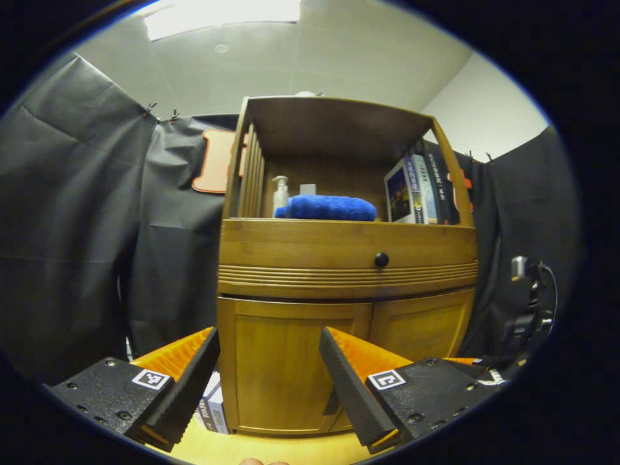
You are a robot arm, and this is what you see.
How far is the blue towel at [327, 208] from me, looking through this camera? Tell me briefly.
The camera is 37.2 cm from the blue towel at [327, 208].
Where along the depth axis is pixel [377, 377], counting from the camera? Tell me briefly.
Looks like 7.1 cm.
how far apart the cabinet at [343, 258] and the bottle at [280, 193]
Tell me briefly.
I get 36.2 cm.
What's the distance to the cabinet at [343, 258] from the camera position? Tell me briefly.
It's about 32.9 cm away.
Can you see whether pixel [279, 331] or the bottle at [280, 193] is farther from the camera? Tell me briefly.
Probably the bottle at [280, 193].
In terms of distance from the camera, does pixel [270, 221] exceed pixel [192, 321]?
no
